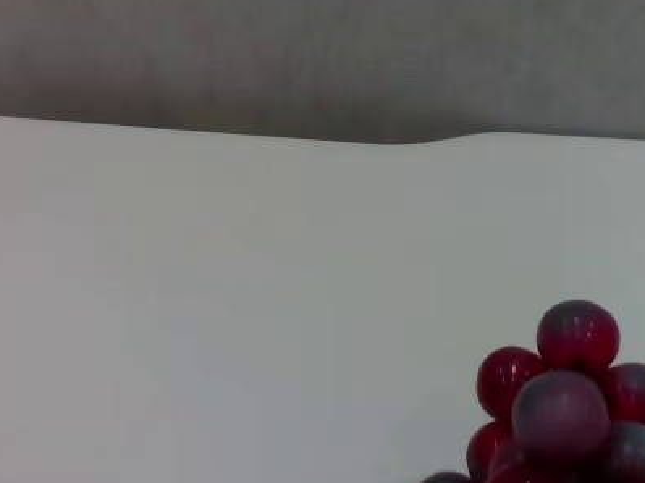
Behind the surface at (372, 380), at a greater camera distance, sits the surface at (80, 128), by 195 mm.
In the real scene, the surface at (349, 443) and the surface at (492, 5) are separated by 257 mm, point to point.
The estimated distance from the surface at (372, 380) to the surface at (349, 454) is 38 mm.
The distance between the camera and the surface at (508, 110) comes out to 501 mm.
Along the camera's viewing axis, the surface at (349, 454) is 297 mm out.
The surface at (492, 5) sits 475 mm from the camera.
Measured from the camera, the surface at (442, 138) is 519 mm away.
